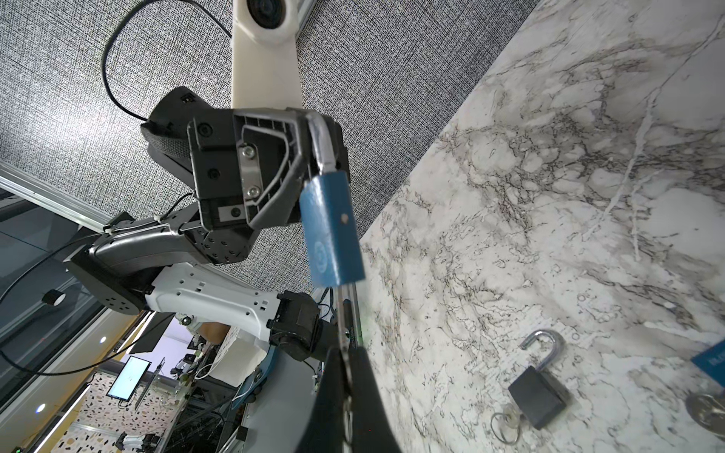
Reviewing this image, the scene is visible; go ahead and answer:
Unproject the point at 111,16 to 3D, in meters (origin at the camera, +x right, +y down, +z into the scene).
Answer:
(-0.487, -0.383, 0.511)

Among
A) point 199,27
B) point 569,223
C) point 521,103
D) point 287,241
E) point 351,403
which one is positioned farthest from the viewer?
point 287,241

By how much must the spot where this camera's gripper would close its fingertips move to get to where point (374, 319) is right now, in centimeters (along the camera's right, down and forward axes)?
(4.1, 11.9, 35.3)

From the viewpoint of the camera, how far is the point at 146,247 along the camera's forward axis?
318 millimetres

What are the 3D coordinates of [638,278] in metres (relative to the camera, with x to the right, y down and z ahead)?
(0.216, 0.043, 0.190)

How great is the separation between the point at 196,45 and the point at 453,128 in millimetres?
574

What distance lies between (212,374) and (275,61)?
0.984 meters

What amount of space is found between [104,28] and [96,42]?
0.035m

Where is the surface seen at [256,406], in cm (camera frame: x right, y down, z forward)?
(-26.8, 50.1, 71.5)

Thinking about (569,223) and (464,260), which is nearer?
(569,223)

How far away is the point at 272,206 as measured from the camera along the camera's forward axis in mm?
130

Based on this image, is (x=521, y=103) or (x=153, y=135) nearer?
(x=153, y=135)

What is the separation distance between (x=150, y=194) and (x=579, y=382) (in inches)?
33.55

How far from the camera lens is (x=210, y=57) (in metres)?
0.551

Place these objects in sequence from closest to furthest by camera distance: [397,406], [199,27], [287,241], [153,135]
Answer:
[153,135] < [397,406] < [199,27] < [287,241]

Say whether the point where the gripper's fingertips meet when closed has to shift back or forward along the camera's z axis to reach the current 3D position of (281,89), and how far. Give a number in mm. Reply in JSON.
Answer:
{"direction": "forward", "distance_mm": 74}

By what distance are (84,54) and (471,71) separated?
2.803ft

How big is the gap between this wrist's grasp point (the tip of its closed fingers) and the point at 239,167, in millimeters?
121

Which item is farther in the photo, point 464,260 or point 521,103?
point 521,103

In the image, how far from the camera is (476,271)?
0.317 meters

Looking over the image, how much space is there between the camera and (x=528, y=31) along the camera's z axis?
48.0 cm

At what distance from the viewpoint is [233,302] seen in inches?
16.11

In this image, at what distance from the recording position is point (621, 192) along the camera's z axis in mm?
226

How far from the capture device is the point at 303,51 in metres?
0.571

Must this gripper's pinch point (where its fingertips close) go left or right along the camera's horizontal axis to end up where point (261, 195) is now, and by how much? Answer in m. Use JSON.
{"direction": "left", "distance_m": 0.052}

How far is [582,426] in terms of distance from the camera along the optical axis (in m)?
0.177

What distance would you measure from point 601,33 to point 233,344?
1040 mm
